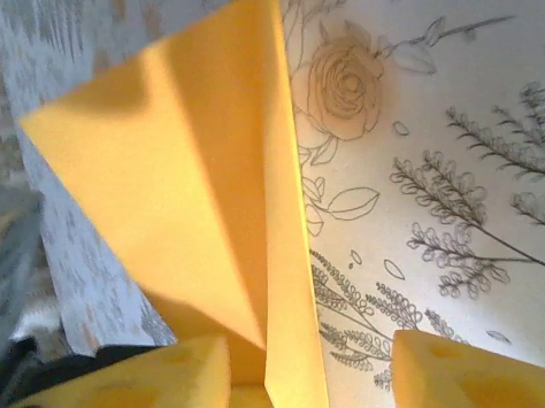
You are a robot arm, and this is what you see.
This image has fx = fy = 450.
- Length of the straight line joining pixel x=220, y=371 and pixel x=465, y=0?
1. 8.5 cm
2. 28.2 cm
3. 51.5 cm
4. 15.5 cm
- 1
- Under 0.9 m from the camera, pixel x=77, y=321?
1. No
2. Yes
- 2
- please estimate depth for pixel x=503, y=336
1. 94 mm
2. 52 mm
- 1
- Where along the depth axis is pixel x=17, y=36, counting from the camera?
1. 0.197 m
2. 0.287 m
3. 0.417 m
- 3
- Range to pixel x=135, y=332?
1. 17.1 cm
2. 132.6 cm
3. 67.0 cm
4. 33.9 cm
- 4
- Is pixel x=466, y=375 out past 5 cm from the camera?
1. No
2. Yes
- 2
